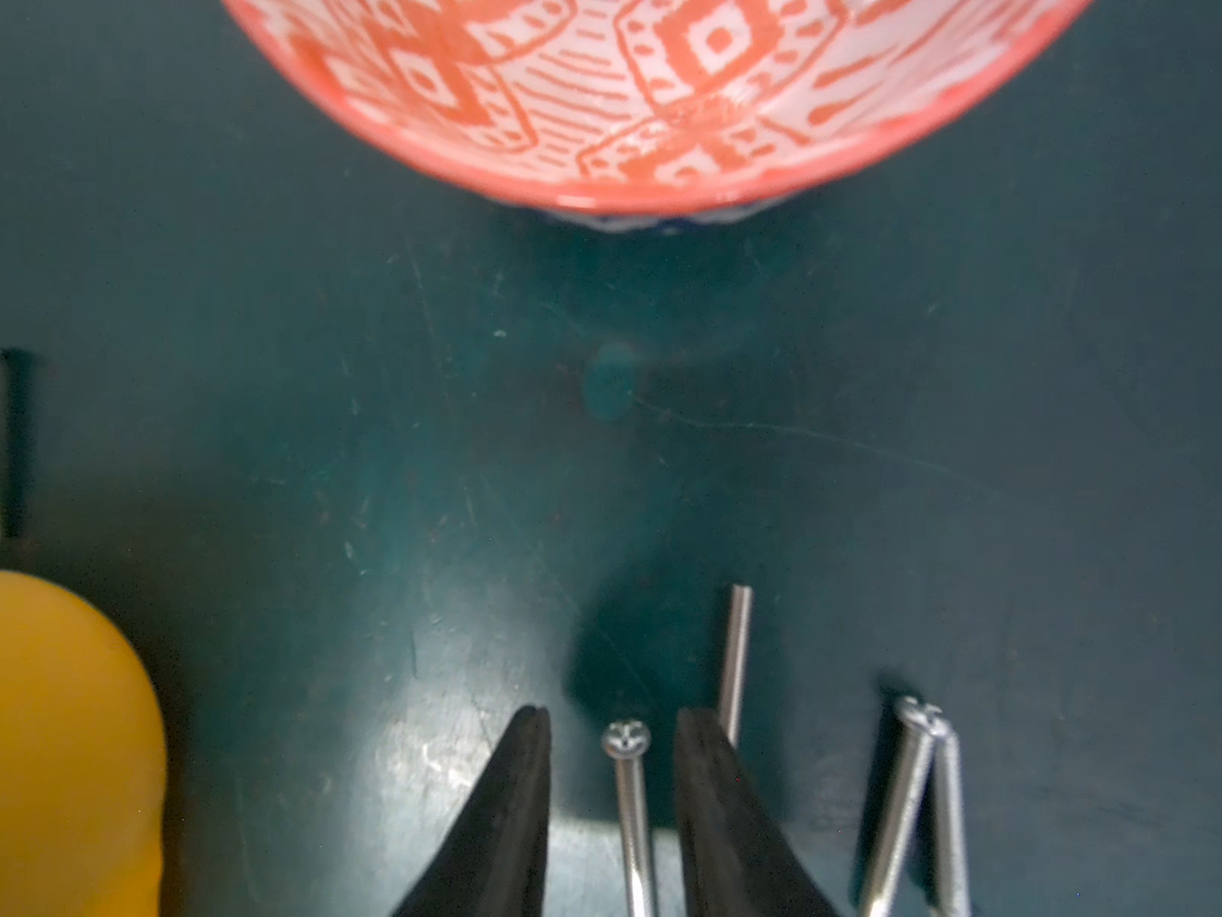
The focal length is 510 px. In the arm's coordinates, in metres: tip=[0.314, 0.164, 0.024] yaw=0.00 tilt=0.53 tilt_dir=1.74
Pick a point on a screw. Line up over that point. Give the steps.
Screw: at (635, 809)
Spot straight below the gripper: (606, 713)
Offset right in the image ~ 0.006 m
Offset up in the image ~ -0.016 m
Image right, in the arm's axes = (cos(yaw), sin(yaw)) = (cos(0.00), sin(0.00)) = (1.000, 0.000)
Image up, in the arm's axes = (-sin(yaw), cos(yaw)) = (0.000, 1.000)
Move = offset right * image right + offset up * image up = 0.006 * (1.000, 0.000) + (-0.016) * (0.000, 1.000) = (0.006, -0.016) m
Target = tip + move = (0.314, 0.164) + (0.006, -0.016) = (0.320, 0.148) m
Length of the move = sqrt(0.006**2 + (-0.016)**2) = 0.017 m
Lined up to begin with (within 0.02 m)? 0.017 < 0.02, so yes
